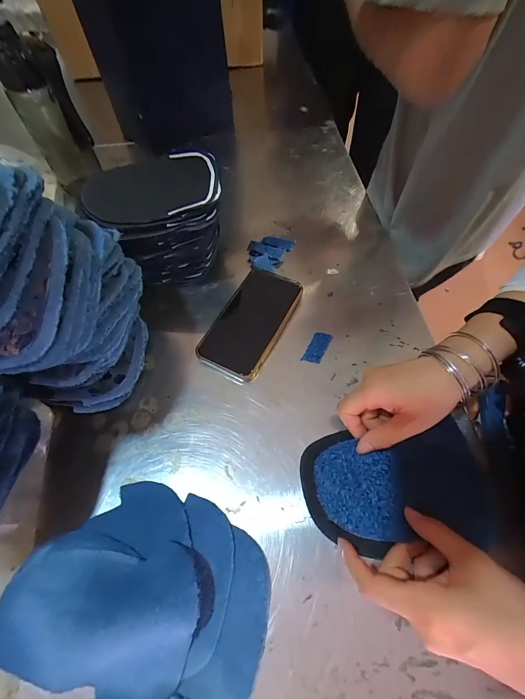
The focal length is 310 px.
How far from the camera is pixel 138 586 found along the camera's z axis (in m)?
0.234

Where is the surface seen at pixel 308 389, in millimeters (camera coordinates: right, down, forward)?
(77, 67, 521)

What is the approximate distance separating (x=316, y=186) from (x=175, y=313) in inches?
13.54

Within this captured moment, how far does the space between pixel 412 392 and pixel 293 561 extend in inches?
7.04

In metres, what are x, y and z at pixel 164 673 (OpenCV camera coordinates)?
(-0.072, 0.237, 0.226)

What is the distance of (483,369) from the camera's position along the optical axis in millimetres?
271

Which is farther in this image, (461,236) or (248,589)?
(461,236)

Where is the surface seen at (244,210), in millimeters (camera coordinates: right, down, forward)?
(-39, -294, 651)

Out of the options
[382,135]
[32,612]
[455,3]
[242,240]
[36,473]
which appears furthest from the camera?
[242,240]

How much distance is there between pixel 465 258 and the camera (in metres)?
0.530

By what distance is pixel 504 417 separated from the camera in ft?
1.106

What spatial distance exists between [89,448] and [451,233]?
1.795ft

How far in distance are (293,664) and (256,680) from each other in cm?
2.9

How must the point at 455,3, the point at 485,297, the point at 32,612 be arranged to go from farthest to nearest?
the point at 485,297 → the point at 32,612 → the point at 455,3

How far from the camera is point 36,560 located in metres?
0.254

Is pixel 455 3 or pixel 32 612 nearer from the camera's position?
pixel 455 3

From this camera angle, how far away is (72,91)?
0.897m

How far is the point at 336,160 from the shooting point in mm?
592

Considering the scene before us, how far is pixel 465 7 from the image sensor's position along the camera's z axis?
8.29 inches

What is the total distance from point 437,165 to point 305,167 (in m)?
0.317

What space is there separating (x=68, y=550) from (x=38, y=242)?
0.805 feet

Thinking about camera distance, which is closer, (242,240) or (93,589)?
(93,589)

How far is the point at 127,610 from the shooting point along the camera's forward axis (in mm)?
222
